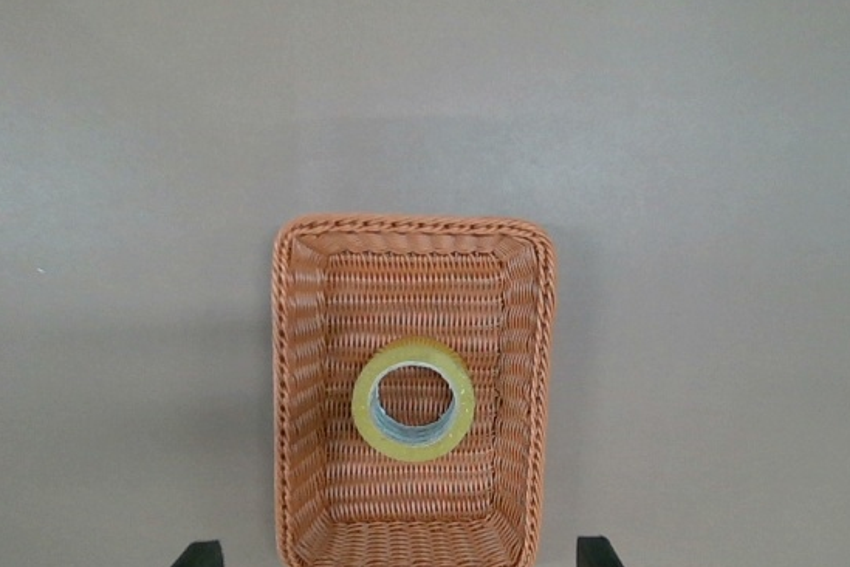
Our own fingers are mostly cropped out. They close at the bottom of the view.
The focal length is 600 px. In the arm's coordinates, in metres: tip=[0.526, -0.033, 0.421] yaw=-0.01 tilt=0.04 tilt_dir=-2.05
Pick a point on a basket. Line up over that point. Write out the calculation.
Basket: at (363, 282)
Going straight down, the gripper lands at: (432, 327)
Gap right in the picture ≈ -0.065 m
Gap up in the picture ≈ 0.044 m
Picture right, in the arm's axes = (cos(yaw), sin(yaw)) = (cos(-0.01), sin(-0.01)) = (1.000, -0.010)
Picture up, in the arm's axes = (-sin(yaw), cos(yaw)) = (0.010, 1.000)
Move = gap right × picture right + gap up × picture up = -0.065 × (1.000, -0.010) + 0.044 × (0.010, 1.000) = (-0.065, 0.045) m
New position = tip + move = (0.526, -0.033) + (-0.065, 0.045) = (0.461, 0.012) m
Length of the move = √((-0.065)² + 0.045²) = 0.079 m
Lined up before the move (within 0.02 m)? 0.079 ≥ 0.02, so no
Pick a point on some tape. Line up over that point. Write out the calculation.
Tape: at (407, 443)
Going straight down, the gripper lands at: (432, 327)
Gap right in the picture ≈ -0.023 m
Gap up in the picture ≈ -0.099 m
Picture right, in the arm's axes = (cos(yaw), sin(yaw)) = (cos(-0.01), sin(-0.01)) = (1.000, -0.010)
Picture up, in the arm's axes = (-sin(yaw), cos(yaw)) = (0.010, 1.000)
Move = gap right × picture right + gap up × picture up = -0.023 × (1.000, -0.010) + (-0.099) × (0.010, 1.000) = (-0.024, -0.099) m
New position = tip + move = (0.526, -0.033) + (-0.024, -0.099) = (0.502, -0.132) m
Length of the move = √((-0.024)² + (-0.099)²) = 0.102 m
Lined up before the move (within 0.02 m)? 0.102 ≥ 0.02, so no
